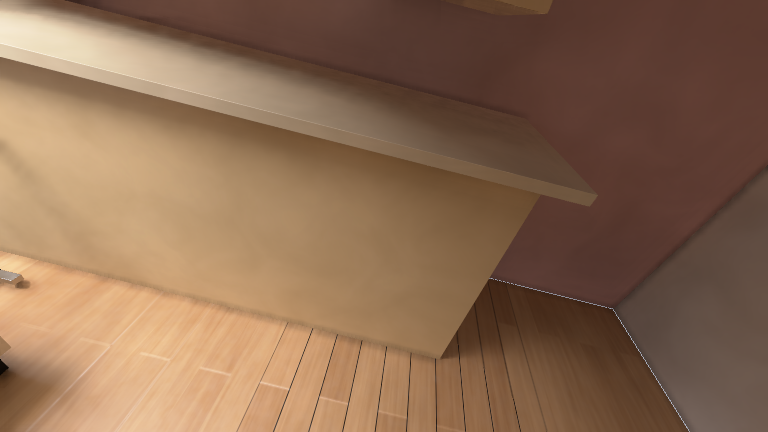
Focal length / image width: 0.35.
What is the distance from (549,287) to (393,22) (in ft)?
6.303

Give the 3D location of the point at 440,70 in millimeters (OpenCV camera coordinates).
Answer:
(268, -690, 1381)

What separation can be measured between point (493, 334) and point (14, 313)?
229.2cm

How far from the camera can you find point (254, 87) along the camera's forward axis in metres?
0.937

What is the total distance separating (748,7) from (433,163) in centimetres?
145.6

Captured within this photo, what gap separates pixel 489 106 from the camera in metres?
1.441

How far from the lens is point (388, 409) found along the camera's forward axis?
1.262 meters

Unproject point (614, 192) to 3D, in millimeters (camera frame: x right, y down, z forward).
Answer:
(1268, -129, 1601)

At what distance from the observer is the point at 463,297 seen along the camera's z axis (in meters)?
1.218

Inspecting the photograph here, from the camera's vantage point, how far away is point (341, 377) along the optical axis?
132.7cm

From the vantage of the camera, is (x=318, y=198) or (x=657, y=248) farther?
(x=657, y=248)

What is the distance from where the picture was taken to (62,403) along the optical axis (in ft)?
3.464

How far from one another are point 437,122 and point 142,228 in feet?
4.263

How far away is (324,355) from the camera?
1391 mm

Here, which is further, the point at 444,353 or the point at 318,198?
the point at 444,353

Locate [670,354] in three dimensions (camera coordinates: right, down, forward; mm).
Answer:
(1614, 780, 1639)

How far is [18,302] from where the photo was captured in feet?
4.257

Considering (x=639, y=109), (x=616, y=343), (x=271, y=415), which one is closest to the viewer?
(x=271, y=415)

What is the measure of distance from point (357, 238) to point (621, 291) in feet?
6.475

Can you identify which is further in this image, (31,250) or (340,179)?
(31,250)

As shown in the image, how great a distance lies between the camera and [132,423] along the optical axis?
1.052 meters

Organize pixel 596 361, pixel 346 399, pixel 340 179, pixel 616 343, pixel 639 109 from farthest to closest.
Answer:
1. pixel 616 343
2. pixel 596 361
3. pixel 639 109
4. pixel 346 399
5. pixel 340 179

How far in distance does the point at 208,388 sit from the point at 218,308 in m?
0.388
